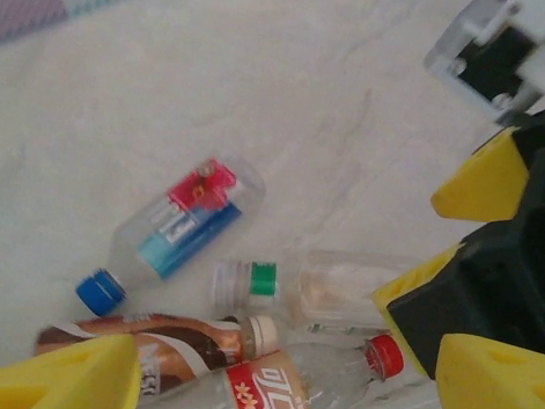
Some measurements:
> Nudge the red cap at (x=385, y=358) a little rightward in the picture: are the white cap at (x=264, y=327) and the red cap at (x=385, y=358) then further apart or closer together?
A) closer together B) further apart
B
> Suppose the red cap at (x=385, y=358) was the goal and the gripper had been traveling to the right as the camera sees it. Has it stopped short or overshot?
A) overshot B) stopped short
B
